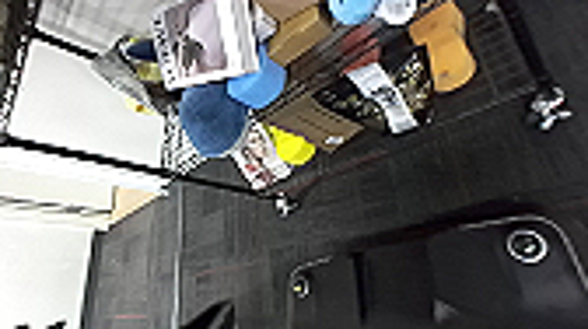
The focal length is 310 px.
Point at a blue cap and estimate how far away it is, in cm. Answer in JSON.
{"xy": [211, 113], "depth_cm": 59.9}
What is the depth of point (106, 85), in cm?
113.1
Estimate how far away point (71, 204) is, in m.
2.70
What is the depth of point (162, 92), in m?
0.72
